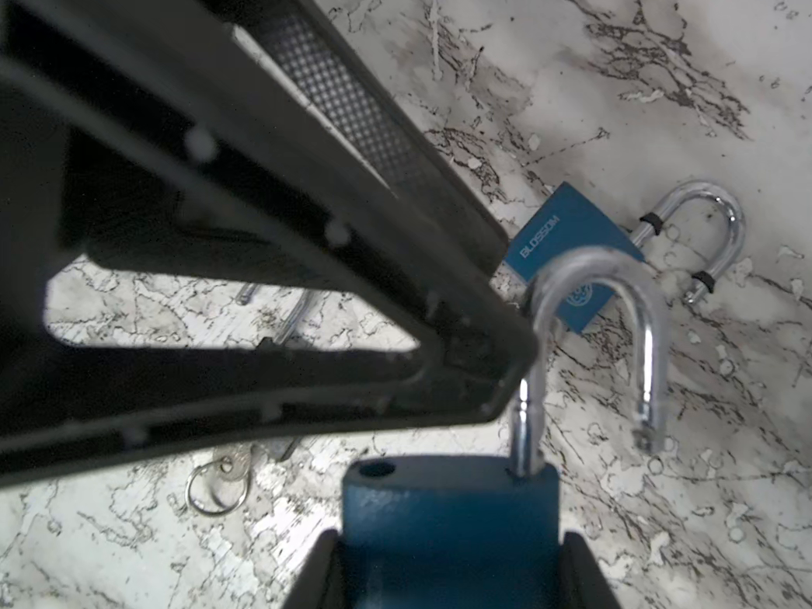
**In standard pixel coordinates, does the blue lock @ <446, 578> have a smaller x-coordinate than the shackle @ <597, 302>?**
Yes.

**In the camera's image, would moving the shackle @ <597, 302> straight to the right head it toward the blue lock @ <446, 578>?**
No.

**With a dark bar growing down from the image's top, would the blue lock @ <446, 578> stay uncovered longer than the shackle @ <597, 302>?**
Yes.

